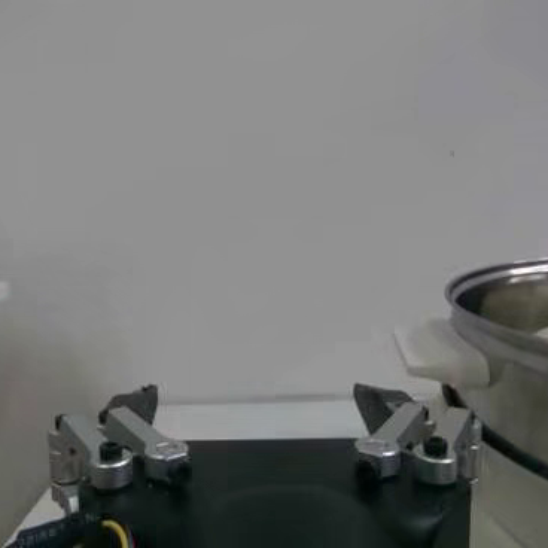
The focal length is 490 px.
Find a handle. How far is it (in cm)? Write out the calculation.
Position in the image: (441, 358)
Edge pixels: (399, 353), (480, 353)
Span in the image = 480 − 399 = 81 px
Physical span ≈ 4.6 cm
Depth = focal length × physical span ÷ span in the image = 490 × 4.6 ÷ 81 = 27.8 cm
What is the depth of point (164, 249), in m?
0.682
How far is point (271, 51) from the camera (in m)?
0.614
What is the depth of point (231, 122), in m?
0.637
